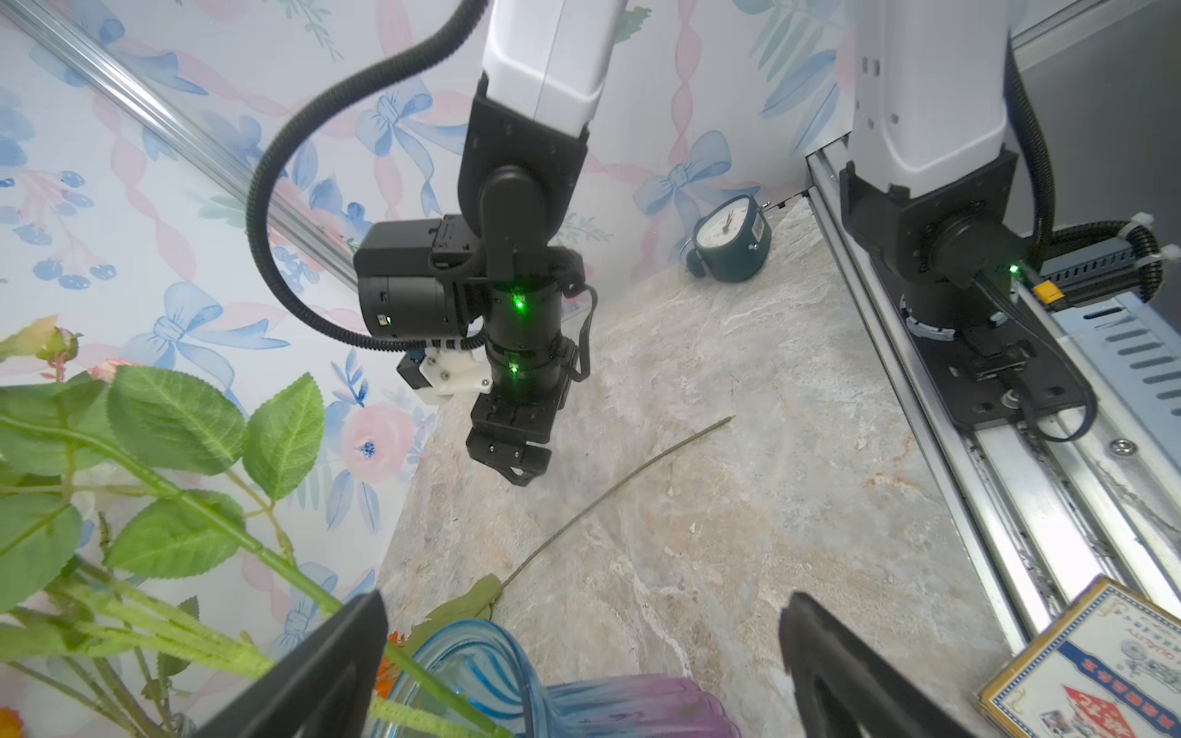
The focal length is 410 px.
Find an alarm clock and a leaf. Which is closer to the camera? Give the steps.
Alarm clock: pixel (732, 234), depth ≈ 48.1 cm
Leaf: pixel (178, 424), depth ≈ 17.3 cm
Compare the depths: 17.3 < 48.1
Closer: leaf
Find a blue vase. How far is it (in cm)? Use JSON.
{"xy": [469, 654], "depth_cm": 18.6}
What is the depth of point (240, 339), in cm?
60.2
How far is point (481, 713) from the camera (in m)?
0.189
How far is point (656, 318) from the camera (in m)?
0.558
